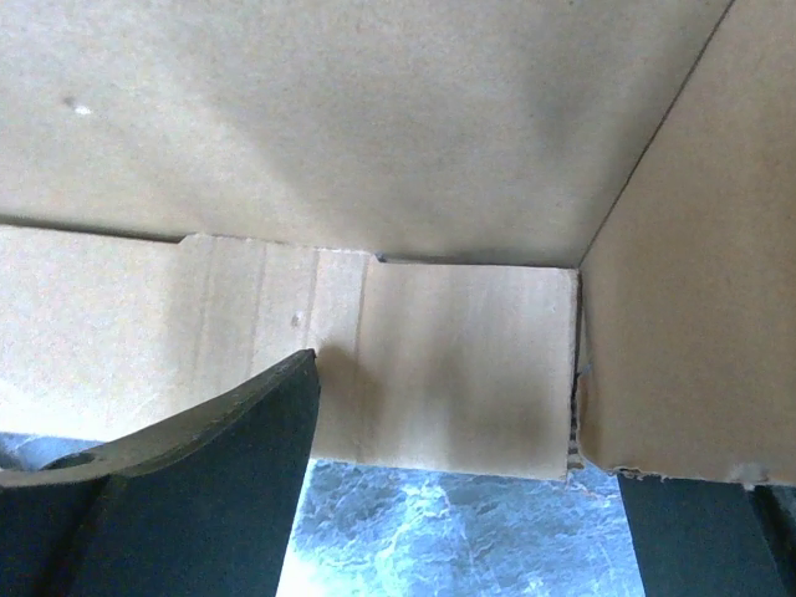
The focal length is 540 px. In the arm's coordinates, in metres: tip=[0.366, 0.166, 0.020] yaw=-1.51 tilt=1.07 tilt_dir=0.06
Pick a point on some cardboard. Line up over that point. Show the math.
Cardboard: pixel (105, 328)
Spot straight below the gripper: (458, 360)
Error right in the image: about -0.098 m
Error up in the image: about 0.008 m
Image right, in the arm's axes = (cos(yaw), sin(yaw)) = (cos(-1.51), sin(-1.51)) = (0.061, -0.998)
Image up, in the arm's axes = (-sin(yaw), cos(yaw)) = (0.998, 0.061)
Move = error right * image right + error up * image up = -0.098 * (0.061, -0.998) + 0.008 * (0.998, 0.061) = (0.002, 0.098) m
Target = tip + move = (0.366, 0.166) + (0.002, 0.098) = (0.368, 0.264) m
Distance to move = sqrt(0.002^2 + 0.098^2) = 0.098 m
Lined up before moving (within 0.02 m)? 0.098 >= 0.02, so no
